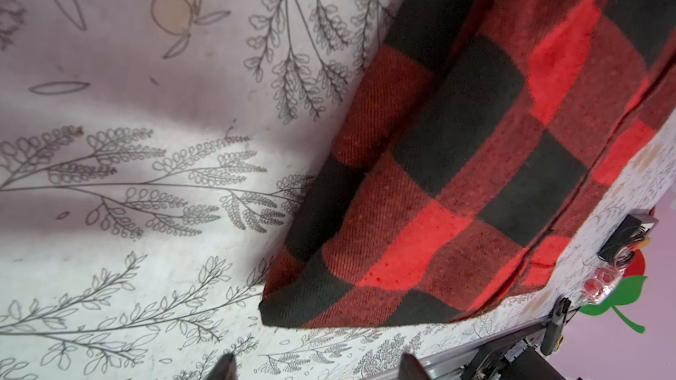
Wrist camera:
Is 20 cm more than the distance from the fingertips to the cloth at (487,139)?
[A] Yes
[B] No
A
